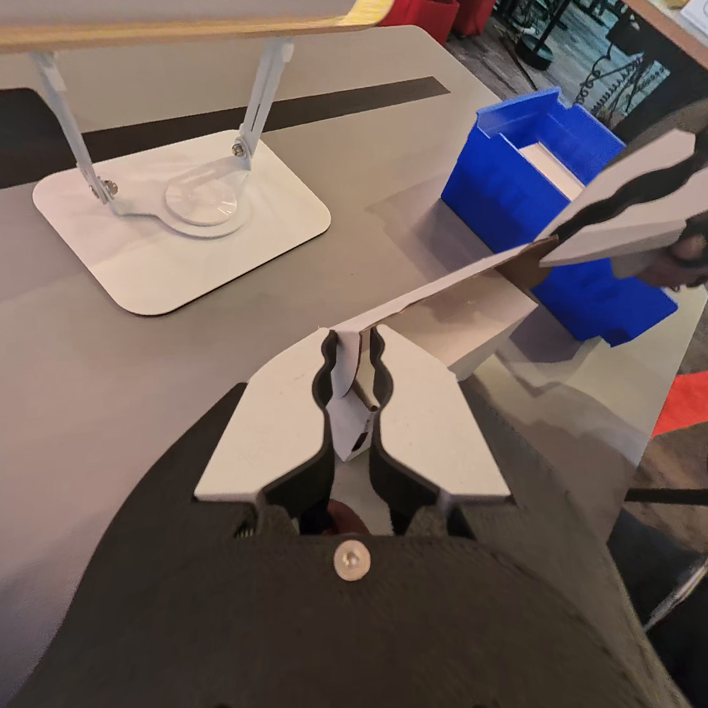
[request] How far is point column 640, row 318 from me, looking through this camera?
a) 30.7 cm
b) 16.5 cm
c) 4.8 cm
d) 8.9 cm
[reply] a
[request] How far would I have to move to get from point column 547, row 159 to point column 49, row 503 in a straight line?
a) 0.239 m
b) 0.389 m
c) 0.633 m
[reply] c
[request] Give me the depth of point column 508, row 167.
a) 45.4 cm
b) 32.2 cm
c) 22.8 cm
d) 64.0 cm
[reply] b
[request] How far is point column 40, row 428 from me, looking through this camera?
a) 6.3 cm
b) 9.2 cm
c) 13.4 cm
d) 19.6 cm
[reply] d
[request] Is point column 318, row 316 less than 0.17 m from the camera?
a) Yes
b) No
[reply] b
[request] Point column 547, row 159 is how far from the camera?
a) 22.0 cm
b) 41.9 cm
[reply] b
